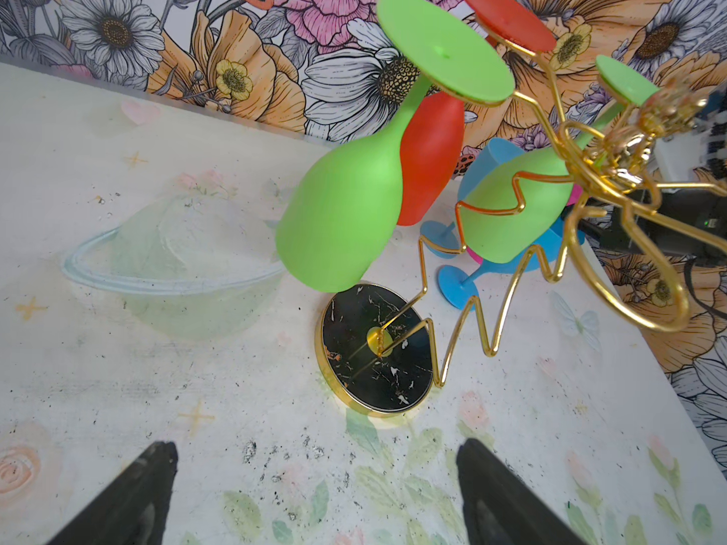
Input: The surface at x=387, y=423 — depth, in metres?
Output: 0.390 metres.
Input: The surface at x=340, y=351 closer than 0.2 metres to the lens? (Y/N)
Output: N.
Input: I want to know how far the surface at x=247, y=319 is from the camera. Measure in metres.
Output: 0.374 metres.
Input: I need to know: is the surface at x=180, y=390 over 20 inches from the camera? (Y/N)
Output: N.
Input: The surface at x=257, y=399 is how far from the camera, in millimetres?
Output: 338 millimetres.
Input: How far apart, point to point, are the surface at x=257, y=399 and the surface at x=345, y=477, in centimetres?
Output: 11.5 centimetres.
